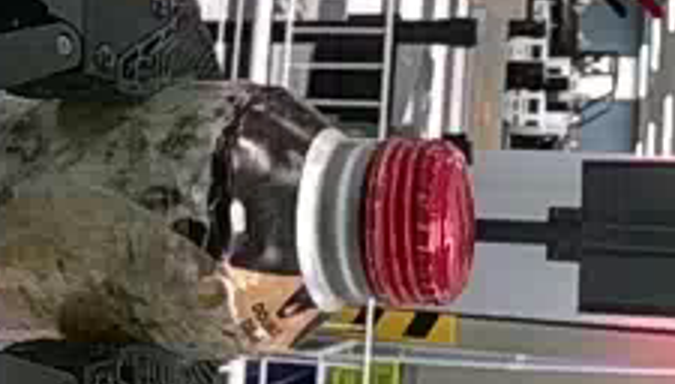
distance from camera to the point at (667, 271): 1.22 m
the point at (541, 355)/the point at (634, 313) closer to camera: the point at (634, 313)
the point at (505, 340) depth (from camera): 2.03 m
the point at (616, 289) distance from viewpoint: 1.27 m
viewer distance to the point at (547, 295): 1.91 m
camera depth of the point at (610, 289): 1.27 m
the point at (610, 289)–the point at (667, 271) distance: 0.12 m
